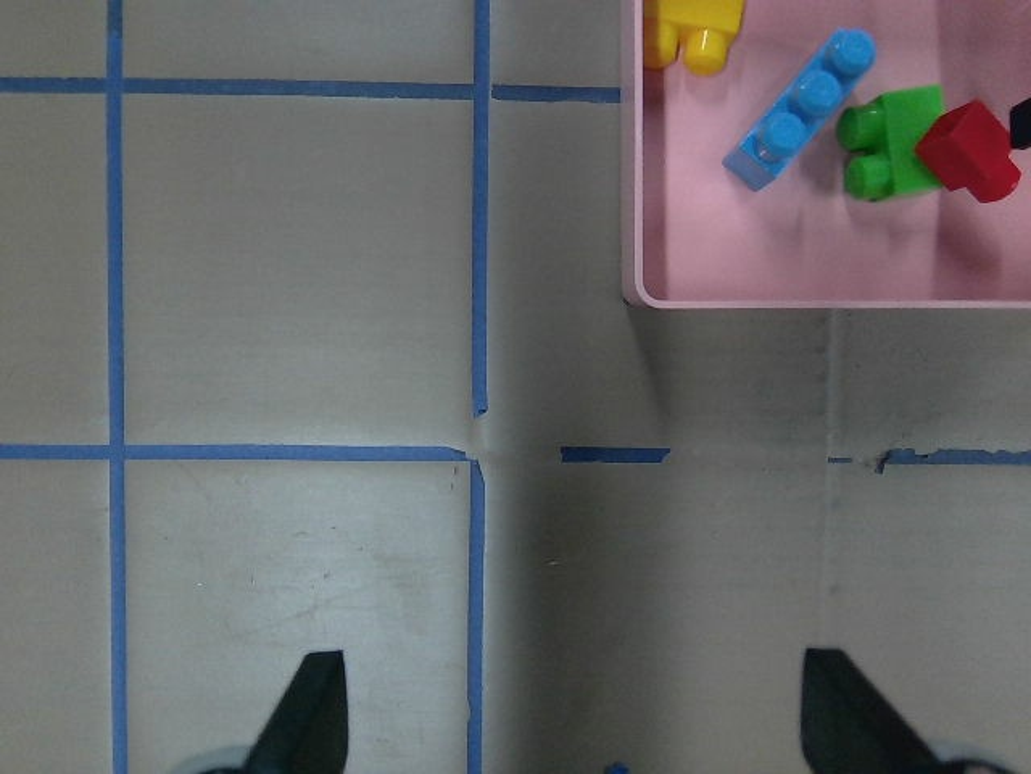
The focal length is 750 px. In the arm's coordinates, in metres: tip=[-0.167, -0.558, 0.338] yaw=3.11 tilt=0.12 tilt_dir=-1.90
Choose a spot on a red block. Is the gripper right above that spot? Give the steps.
Red block: at (964, 149)
Spot straight below the gripper: (524, 477)
Error right in the image ≈ 0.258 m
Error up in the image ≈ 0.195 m
Image right, in the arm's axes = (cos(yaw), sin(yaw)) = (cos(3.11), sin(3.11)) = (-1.000, 0.032)
Image up, in the arm's axes = (-sin(yaw), cos(yaw)) = (-0.032, -1.000)
Move = error right · image right + error up · image up = 0.258 · (-1.000, 0.032) + 0.195 · (-0.032, -1.000) = (-0.264, -0.187) m
Target = tip + move = (-0.167, -0.558) + (-0.264, -0.187) = (-0.431, -0.745) m
Distance to move = √((-0.264)² + (-0.187)²) = 0.324 m
Lined up (within 0.02 m)? 0.324 ≥ 0.02, so no
